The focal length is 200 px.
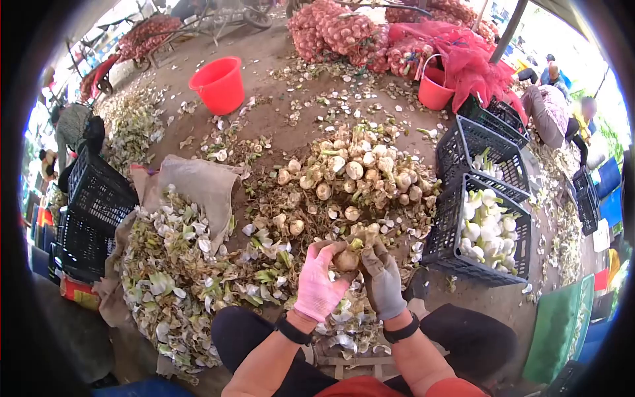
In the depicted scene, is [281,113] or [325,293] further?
[281,113]

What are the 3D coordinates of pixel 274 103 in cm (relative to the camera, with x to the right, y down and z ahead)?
(-30.7, -51.4, 102.7)

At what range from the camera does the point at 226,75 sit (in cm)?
76.2

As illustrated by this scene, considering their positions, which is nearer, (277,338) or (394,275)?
(277,338)

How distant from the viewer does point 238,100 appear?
0.971 meters

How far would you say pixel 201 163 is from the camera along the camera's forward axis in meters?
0.772

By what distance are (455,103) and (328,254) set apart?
1.081 metres

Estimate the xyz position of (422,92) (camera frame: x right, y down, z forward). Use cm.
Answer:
(55.7, -61.8, 100.7)

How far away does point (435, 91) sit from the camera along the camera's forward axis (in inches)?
35.86

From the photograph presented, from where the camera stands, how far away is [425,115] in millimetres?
1022

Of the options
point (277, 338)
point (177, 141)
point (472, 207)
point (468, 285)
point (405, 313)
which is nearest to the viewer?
point (277, 338)

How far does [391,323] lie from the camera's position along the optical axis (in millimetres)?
285

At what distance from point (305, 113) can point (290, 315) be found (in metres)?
0.936

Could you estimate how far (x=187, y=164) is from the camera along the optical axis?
77.4 centimetres

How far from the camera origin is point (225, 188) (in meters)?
0.686

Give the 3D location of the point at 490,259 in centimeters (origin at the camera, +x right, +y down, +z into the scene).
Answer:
(55.7, 22.1, 50.9)

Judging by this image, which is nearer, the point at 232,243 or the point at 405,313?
the point at 405,313

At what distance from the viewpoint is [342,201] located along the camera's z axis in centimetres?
76.8

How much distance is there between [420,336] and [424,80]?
1162 mm

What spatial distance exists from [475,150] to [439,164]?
0.252m

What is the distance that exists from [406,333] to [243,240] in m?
0.651

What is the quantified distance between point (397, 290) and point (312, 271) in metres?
0.141

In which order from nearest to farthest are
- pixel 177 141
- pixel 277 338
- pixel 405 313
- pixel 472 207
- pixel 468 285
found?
pixel 277 338 → pixel 405 313 → pixel 472 207 → pixel 468 285 → pixel 177 141
